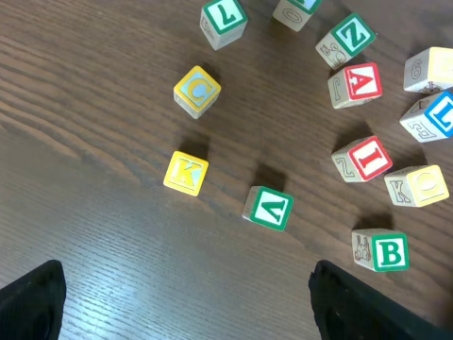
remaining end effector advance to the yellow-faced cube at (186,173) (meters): 0.153
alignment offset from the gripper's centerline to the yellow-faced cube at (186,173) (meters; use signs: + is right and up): (+0.001, -0.040)
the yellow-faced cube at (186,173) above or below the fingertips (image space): above
